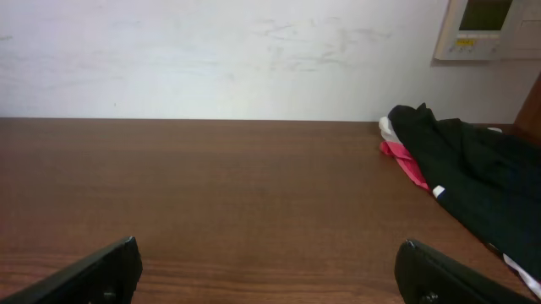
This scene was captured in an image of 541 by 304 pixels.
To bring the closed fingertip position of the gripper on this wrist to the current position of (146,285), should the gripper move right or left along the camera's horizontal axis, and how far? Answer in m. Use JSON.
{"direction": "left", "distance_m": 0.120}

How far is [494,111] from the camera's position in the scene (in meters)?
0.63

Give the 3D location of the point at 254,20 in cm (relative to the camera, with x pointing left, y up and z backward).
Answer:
(2.6, 25.5, -53.5)

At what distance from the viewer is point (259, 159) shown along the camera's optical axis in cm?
48.5

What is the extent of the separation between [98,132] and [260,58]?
0.37 m

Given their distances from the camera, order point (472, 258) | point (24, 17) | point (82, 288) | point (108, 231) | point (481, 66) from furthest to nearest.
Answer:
point (481, 66) > point (24, 17) > point (108, 231) > point (472, 258) > point (82, 288)

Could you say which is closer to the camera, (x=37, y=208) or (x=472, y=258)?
(x=472, y=258)

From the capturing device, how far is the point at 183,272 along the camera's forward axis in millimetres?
282

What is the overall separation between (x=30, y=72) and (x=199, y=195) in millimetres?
506

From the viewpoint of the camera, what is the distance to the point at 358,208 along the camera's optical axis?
37.3 cm

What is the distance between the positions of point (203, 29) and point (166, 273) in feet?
1.48

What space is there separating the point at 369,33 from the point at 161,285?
55.6cm

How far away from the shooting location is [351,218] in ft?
1.17

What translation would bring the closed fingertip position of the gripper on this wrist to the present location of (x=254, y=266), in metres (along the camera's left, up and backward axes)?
(0.015, -0.087, -0.194)

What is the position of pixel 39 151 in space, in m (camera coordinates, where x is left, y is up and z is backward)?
(0.422, -0.001, -0.501)

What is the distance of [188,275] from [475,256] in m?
0.31

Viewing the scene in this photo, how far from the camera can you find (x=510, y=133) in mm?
608

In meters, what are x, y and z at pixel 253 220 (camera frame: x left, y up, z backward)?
(0.019, -0.089, -0.350)

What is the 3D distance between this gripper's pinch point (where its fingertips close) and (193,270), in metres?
0.22

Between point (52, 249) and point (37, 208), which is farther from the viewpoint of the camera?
point (37, 208)

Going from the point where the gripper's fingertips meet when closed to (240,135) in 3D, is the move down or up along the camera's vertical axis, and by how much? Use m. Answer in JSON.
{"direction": "up", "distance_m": 0.066}

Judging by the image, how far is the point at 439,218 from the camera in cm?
35.6

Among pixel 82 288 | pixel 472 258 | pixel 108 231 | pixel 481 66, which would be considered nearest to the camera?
pixel 82 288

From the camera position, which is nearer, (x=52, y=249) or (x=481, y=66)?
(x=52, y=249)

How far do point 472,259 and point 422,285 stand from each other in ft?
0.96

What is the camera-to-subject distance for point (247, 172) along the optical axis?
447mm

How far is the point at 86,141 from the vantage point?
53.5 centimetres
